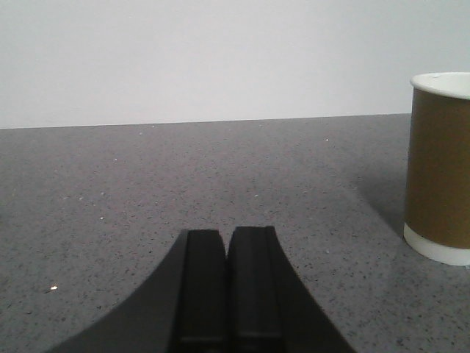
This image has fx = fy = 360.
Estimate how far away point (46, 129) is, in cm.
63.3
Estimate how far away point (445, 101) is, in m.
0.244
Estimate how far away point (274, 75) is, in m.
0.629
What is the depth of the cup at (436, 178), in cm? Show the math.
Actual size ≈ 15.0 cm
Opposite edges: (436, 73), (436, 260)
Size in pixels = 260 − 73 = 187 px
Depth = focal length × actual size / size in pixels = 360 × 15.0 / 187 = 28.9 cm
